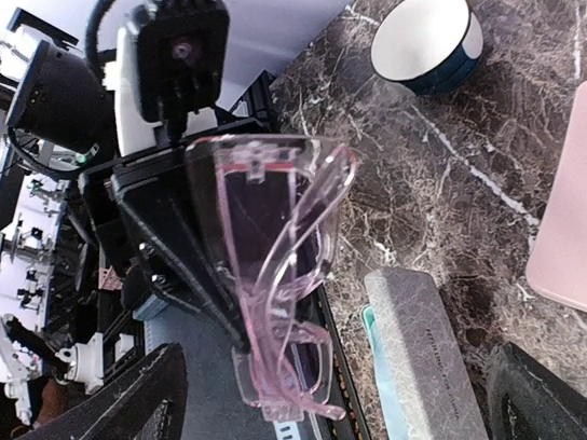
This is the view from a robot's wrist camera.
Query: How do I reposition the tool tip sideways and up or down so it's aimed at the grey case seen at (435, 392)? Round it.
Result: 2 inches right, then 5 inches down
Query: Operator check: the pink case seen at (581, 259) left or right of TCP?
Result: right
Query: What left-right and up-down translation of the end effector aligns it with the light blue cloth seen at (394, 424), leaving depth alone? Round it.
Result: 2 inches right, then 8 inches down
Query: Along the tool's pointing axis, how far past the tip is the pink case seen at (581, 259)? Round it.
Result: roughly 4 inches
Query: Would the gripper still be short of the grey case seen at (435, 392) after advancing 6 inches in the direction it points? Yes or no?
Result: no
Query: Would the hand remain short of the light blue cloth seen at (394, 424) following a 8 inches forward move along its axis? Yes or no?
Result: no
